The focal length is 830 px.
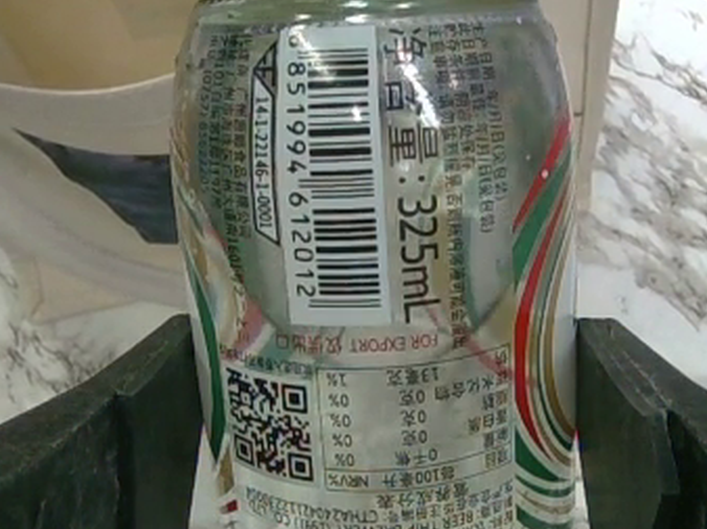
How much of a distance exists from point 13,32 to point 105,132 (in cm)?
14.9

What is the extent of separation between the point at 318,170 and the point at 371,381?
3.0 centimetres

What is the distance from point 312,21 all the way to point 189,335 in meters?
0.056

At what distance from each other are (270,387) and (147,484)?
0.020 metres

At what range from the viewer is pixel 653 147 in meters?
0.546

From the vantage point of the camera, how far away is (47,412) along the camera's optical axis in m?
0.103

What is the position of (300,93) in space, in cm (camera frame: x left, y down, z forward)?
(0.7, -2.2, 10.6)

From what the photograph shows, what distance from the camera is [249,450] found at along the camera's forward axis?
12.4 centimetres

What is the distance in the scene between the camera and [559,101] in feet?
0.398

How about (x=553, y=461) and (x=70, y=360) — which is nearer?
(x=553, y=461)

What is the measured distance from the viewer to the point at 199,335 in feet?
0.420

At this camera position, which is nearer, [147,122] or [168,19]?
[147,122]

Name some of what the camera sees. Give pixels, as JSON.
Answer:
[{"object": "glass bottle", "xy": [377, 270]}]

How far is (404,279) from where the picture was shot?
0.110 meters

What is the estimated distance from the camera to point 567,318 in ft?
0.419

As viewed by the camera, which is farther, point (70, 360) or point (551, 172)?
point (70, 360)

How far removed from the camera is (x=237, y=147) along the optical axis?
0.110 meters

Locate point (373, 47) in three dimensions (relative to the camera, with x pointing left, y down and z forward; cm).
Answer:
(-0.3, -2.8, 10.5)
